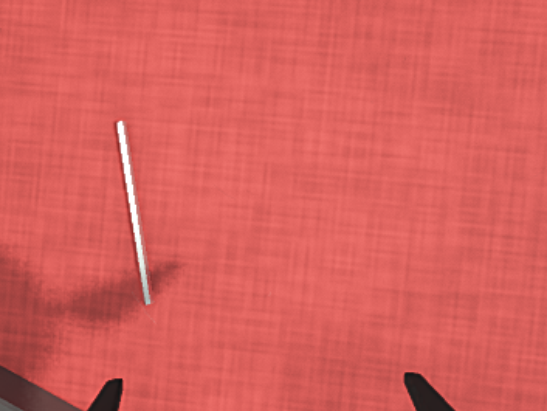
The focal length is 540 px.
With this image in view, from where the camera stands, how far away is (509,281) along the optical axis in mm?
249

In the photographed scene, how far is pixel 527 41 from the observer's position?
0.789ft

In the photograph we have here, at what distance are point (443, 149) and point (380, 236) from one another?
0.155 feet

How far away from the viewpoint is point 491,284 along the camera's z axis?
0.816 ft

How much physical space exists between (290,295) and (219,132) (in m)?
0.081

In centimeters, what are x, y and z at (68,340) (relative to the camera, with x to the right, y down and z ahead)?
(-9.6, 6.4, 25.1)

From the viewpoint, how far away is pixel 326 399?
0.830 feet

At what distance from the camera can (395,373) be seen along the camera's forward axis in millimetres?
252

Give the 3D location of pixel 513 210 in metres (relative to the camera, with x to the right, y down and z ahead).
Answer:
(0.104, 0.002, 0.246)

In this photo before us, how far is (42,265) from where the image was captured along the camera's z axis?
249mm

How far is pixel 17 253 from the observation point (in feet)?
0.814

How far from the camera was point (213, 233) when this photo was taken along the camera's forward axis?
247mm

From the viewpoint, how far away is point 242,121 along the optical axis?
0.243 m

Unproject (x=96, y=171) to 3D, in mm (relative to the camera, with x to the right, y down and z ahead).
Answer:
(-82, -16, 245)
